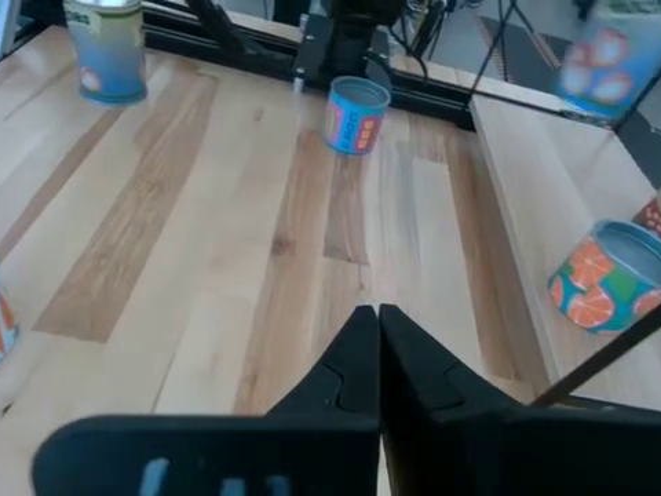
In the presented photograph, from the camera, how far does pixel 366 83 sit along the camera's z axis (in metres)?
0.502

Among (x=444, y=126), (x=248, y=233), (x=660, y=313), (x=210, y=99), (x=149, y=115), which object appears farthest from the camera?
(x=444, y=126)

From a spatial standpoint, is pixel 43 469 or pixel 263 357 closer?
pixel 43 469

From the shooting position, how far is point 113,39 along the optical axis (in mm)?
420

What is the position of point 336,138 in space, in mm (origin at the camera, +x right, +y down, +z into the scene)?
(7, -121, 494)

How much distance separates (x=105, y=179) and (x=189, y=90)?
182 millimetres

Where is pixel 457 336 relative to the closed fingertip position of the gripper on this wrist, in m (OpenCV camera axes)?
(0.094, 0.053, 0.253)

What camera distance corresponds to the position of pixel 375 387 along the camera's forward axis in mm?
66

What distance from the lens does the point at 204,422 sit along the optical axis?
0.035 m

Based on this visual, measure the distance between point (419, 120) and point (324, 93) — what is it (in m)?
0.131

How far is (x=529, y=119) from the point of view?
568 mm

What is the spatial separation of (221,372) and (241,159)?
236 mm

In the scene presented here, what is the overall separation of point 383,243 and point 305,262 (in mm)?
82

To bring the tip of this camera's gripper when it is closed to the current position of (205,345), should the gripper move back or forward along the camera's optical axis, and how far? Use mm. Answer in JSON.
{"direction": "forward", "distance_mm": 198}

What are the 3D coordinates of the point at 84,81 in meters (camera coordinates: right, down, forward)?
(-0.252, -0.170, 0.452)

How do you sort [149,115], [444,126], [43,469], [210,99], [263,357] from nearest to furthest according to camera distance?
[43,469] < [263,357] < [149,115] < [210,99] < [444,126]

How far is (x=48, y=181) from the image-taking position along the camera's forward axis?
1.230ft

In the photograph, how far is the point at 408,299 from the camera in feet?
1.241

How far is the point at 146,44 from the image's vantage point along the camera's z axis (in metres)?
0.561

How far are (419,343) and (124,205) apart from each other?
35.4 cm

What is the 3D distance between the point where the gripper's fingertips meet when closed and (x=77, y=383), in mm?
239

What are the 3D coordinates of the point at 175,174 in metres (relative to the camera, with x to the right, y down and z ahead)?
(-0.145, -0.069, 0.417)

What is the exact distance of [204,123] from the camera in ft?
1.585

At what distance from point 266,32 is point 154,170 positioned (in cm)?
34.6

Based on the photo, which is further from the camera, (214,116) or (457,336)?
(214,116)

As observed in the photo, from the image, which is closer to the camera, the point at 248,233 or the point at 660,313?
the point at 660,313

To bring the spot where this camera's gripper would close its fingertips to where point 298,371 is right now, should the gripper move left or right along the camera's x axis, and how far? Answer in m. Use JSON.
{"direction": "left", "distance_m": 0.032}
